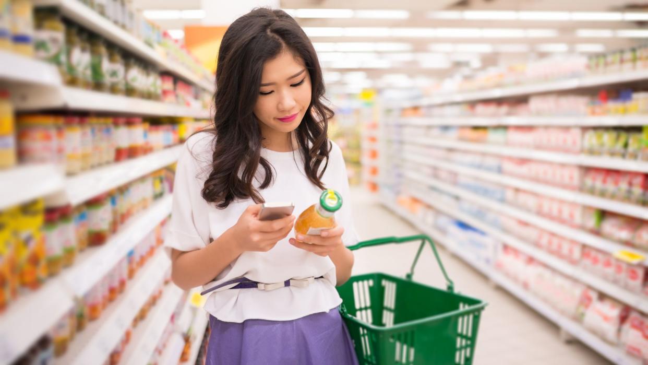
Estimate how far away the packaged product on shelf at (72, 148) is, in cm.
129.9
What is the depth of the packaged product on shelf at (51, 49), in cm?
113.1
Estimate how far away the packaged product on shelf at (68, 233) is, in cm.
118.8
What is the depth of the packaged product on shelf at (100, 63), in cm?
155.8
